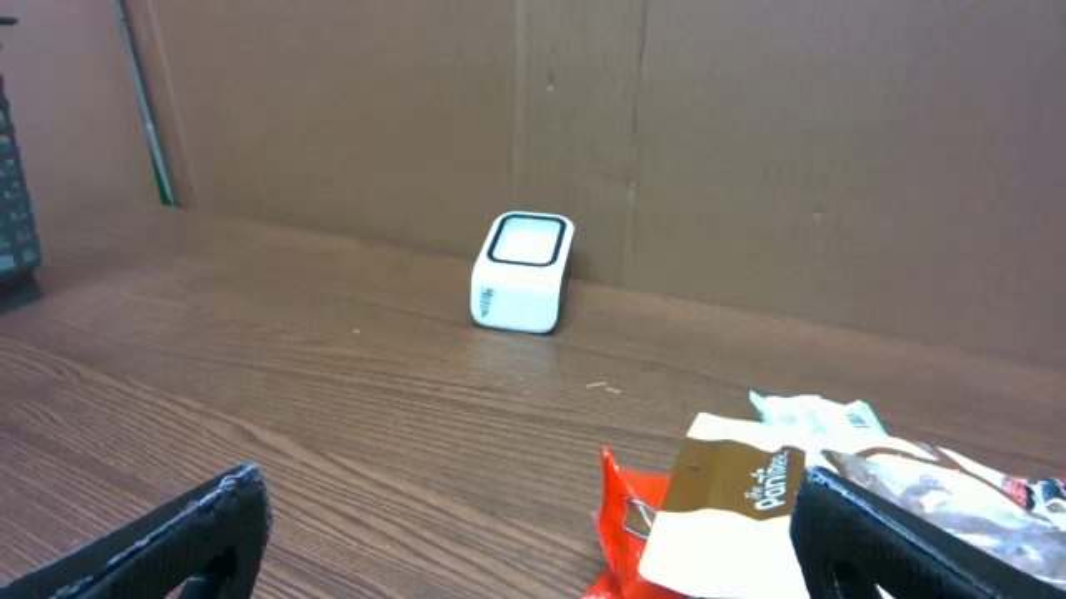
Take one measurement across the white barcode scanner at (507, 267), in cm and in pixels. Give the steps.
Real size ≈ 8.9 cm
Edge pixels: (476, 262), (563, 278)
Size in pixels = √((563 - 476)² + (278 - 262)²) = 88 px
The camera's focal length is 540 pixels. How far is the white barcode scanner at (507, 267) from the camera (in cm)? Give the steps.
Distance from the camera = focal length × real size / size in pixels = 540 × 8.9 / 88 = 54.6 cm
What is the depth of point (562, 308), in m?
0.59
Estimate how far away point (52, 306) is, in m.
0.58
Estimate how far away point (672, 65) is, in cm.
54.1
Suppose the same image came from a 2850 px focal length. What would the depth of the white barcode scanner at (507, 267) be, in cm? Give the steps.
Distance from the camera = focal length × real size / size in pixels = 2850 × 8.9 / 88 = 288.2 cm
